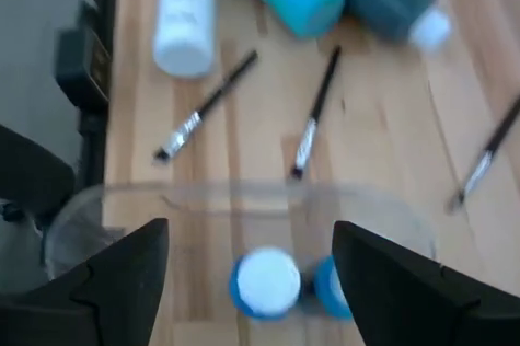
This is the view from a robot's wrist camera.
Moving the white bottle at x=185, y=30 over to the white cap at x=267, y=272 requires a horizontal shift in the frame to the right.
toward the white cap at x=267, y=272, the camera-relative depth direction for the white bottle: closer
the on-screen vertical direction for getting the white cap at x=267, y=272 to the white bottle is up
